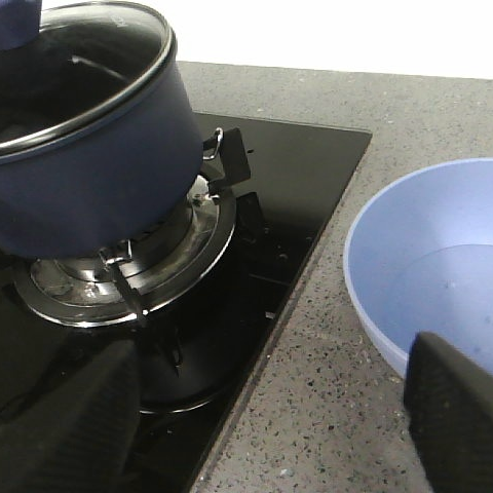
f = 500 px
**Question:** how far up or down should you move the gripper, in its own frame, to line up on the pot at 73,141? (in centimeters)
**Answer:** 2.6 cm up

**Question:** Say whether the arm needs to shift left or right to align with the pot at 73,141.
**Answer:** left

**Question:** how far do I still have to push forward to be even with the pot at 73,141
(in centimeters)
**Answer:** approximately 15.7 cm

